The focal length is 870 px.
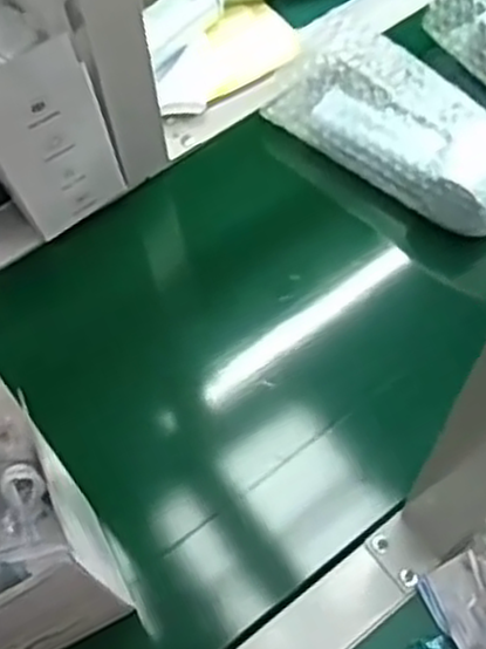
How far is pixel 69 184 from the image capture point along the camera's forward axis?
0.593 meters

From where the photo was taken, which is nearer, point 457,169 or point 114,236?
point 457,169

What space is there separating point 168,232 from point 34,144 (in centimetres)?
21.8

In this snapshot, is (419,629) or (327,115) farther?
(327,115)

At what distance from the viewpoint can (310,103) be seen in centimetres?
63.7

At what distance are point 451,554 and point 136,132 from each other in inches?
13.57

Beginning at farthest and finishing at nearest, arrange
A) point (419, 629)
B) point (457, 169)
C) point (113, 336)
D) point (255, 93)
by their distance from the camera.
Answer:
point (113, 336), point (255, 93), point (457, 169), point (419, 629)

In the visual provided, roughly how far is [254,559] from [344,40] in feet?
2.554

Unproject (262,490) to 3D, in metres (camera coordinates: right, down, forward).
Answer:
(0.031, 0.250, 1.315)

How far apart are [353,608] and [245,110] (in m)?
0.364

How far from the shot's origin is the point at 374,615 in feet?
1.705

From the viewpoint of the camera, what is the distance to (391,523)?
0.532m

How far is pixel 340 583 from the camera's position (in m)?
0.530

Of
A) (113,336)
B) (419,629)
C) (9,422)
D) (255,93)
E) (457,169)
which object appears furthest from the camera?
(113,336)

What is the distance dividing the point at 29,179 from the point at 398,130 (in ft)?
0.825

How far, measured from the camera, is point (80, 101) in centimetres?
52.0

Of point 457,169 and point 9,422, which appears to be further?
point 457,169

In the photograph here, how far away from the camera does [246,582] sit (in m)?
1.197

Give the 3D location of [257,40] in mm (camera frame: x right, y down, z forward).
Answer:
(12, -230, 703)

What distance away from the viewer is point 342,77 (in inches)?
24.34

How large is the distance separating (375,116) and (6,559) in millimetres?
390

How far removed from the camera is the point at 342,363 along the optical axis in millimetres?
1076

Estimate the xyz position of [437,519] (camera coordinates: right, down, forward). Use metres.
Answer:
(0.117, 0.117, 0.521)
